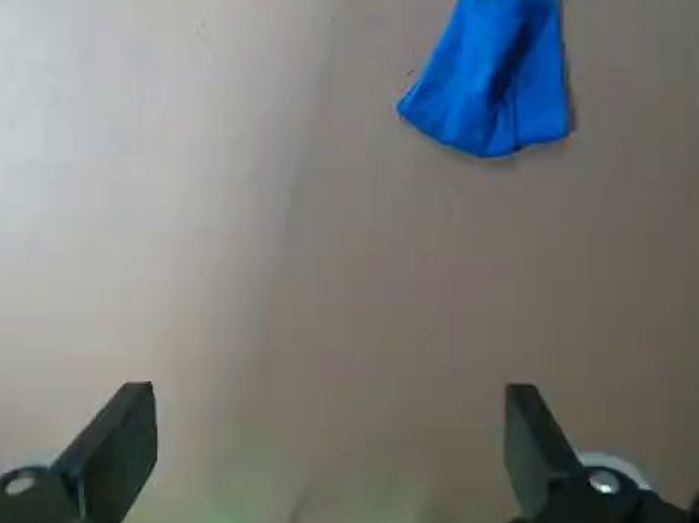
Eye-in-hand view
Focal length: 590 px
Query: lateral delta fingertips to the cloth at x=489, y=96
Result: Right: 11.9 cm.
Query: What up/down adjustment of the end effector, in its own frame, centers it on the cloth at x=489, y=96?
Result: Up: 8.8 cm.
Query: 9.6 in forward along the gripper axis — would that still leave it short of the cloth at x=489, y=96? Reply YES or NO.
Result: YES.
